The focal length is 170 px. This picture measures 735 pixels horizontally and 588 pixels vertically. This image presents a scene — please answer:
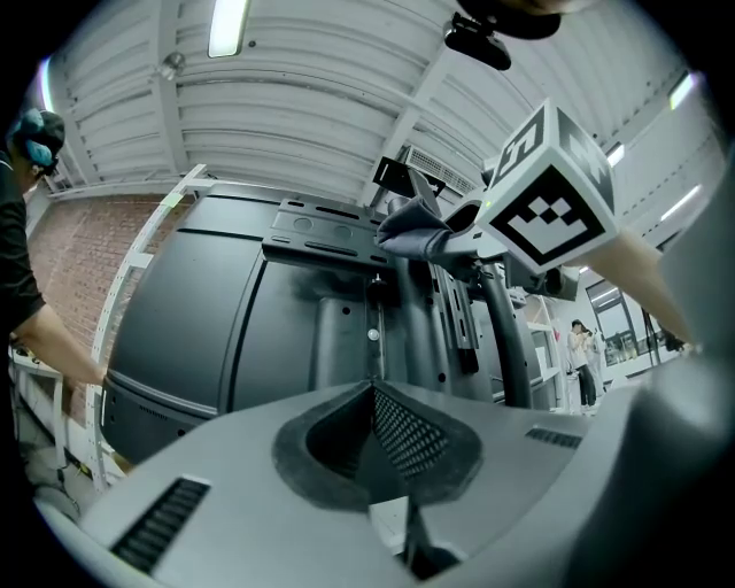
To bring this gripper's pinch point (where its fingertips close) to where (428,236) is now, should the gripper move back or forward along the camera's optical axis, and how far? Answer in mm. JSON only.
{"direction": "forward", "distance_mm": 62}

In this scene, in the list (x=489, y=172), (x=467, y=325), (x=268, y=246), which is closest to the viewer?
(x=489, y=172)

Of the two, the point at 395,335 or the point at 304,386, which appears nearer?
the point at 304,386

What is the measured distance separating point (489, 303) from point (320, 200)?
0.53 m

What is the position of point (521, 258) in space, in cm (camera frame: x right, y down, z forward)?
(10.5, -2.5, 9.4)

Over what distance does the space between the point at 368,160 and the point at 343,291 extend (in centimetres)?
162.4

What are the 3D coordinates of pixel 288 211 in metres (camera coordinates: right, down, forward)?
(-0.135, -0.143, 0.266)

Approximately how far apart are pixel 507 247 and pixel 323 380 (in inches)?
9.67

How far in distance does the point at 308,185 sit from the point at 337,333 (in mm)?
1878

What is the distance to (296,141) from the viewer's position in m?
1.18

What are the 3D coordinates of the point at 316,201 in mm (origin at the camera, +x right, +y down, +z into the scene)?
(-152, -278, 467)

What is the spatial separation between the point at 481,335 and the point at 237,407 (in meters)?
0.48

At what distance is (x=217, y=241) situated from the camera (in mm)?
286

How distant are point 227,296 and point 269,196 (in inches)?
12.15

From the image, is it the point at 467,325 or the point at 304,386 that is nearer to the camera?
the point at 304,386

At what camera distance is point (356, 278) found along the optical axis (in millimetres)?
344

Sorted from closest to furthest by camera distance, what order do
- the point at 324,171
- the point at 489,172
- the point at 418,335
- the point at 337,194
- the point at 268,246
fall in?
the point at 489,172 → the point at 418,335 → the point at 268,246 → the point at 324,171 → the point at 337,194

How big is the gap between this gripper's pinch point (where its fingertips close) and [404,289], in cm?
13.9

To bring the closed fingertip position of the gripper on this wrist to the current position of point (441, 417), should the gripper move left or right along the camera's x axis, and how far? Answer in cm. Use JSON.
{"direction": "right", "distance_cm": 2.1}

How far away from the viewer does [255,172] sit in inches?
54.51

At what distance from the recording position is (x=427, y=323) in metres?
0.20

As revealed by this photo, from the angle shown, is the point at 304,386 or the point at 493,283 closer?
the point at 304,386

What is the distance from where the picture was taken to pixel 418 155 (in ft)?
3.67

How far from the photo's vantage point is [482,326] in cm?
40.8

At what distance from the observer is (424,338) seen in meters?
0.19

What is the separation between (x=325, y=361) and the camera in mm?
232

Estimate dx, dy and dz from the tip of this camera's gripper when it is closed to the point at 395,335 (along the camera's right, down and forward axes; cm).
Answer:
(3.9, 1.5, 17.4)
